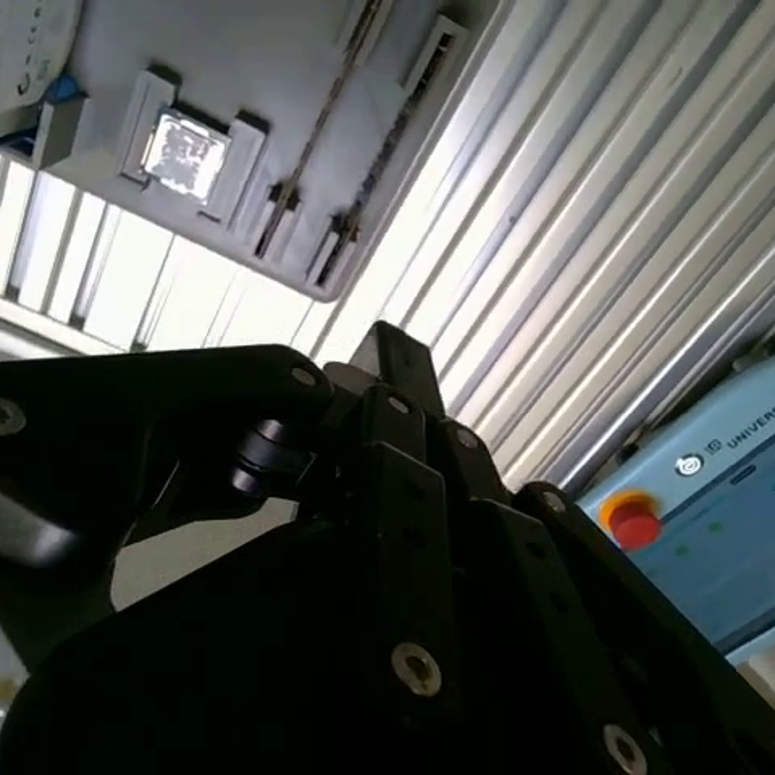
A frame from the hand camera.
Edge to edge, the processor chip at (184, 160) spans 37 mm.
In camera coordinates, the processor chip at (184, 160) has a depth of 321 mm.
